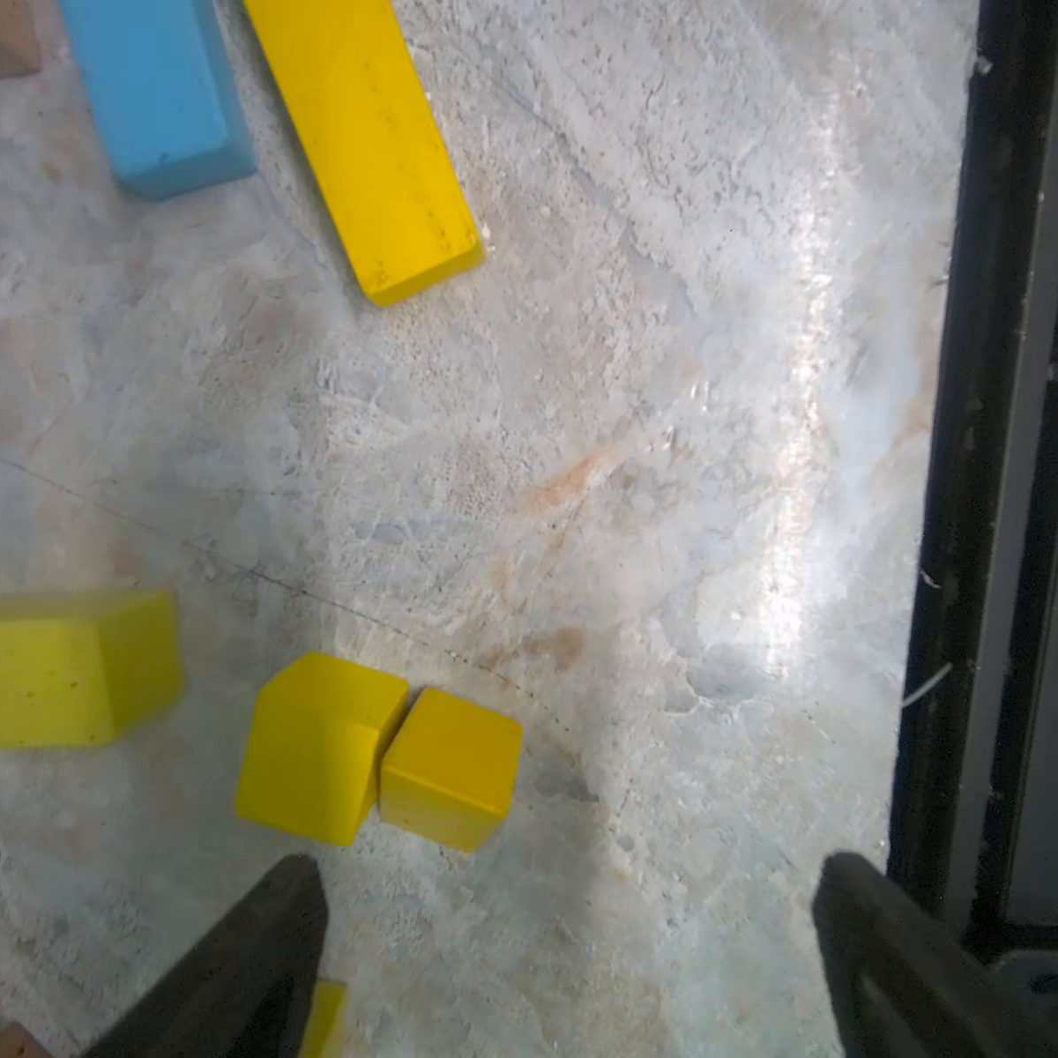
1. how wide would u say the short yellow block @ <452, 758> is
Give it in millimetres. Return JSON.
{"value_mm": 30}
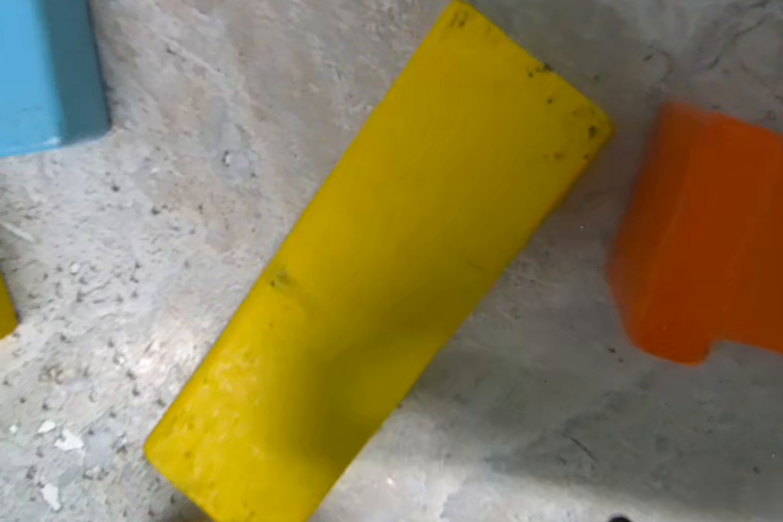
2. how wide would u say the long yellow block @ <481, 136> is
Give it in millimetres. Return JSON.
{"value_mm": 28}
